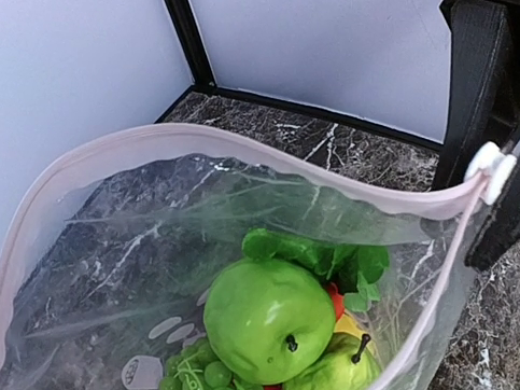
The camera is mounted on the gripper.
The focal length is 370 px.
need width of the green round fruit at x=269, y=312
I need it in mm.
69 mm
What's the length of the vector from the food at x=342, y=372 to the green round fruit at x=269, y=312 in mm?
59 mm
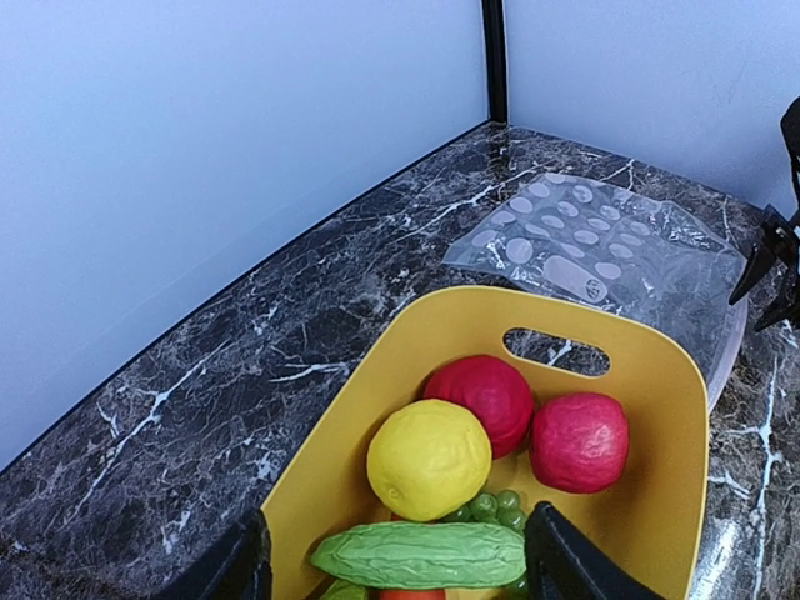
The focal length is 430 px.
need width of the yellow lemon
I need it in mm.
75 mm
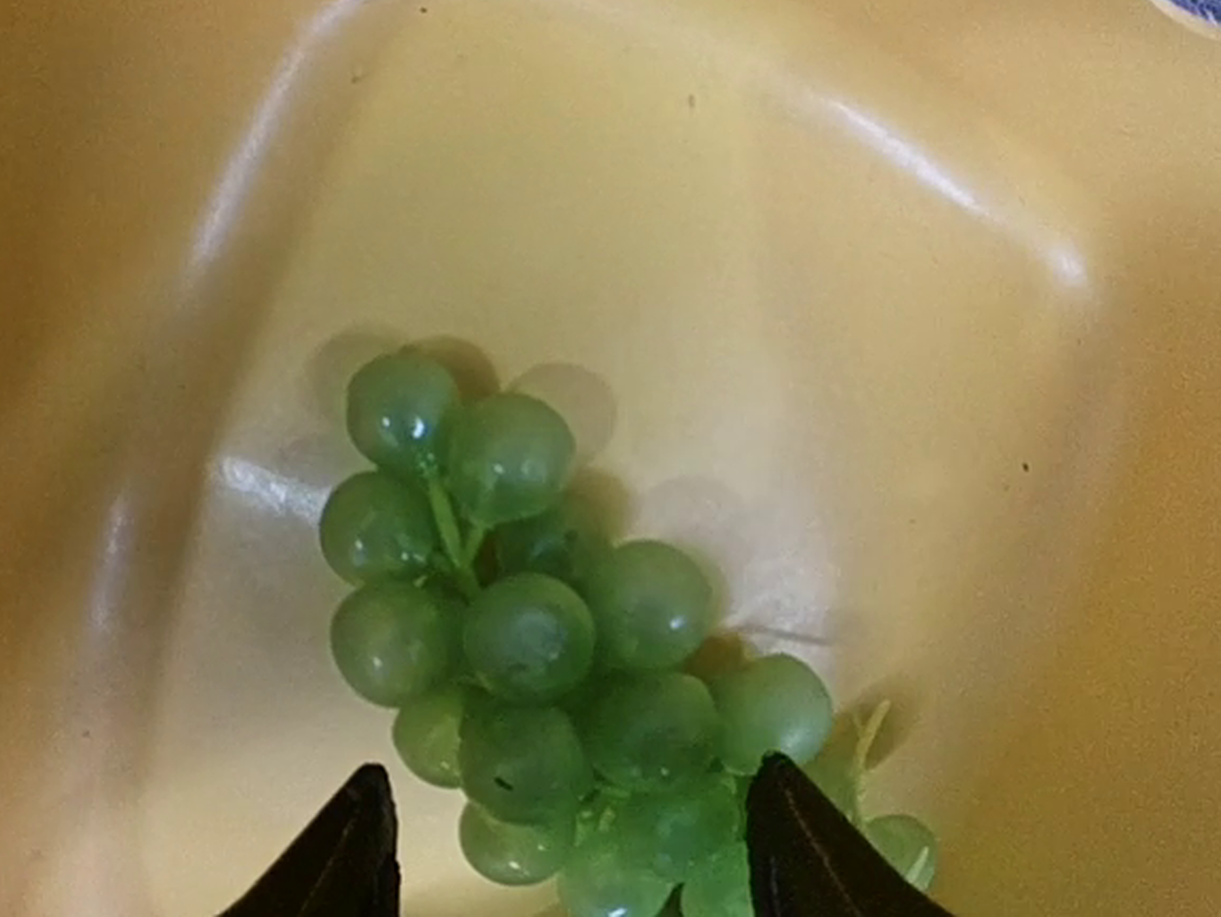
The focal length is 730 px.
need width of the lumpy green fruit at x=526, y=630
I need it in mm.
17 mm
